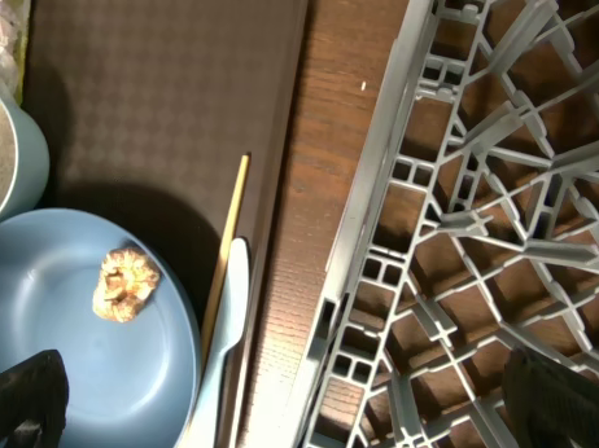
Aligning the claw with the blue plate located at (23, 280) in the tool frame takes 0.207 metres left and 0.099 metres down.
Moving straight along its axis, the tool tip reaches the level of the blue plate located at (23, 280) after 0.206 metres.
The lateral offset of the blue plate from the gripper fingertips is 0.207 metres left.
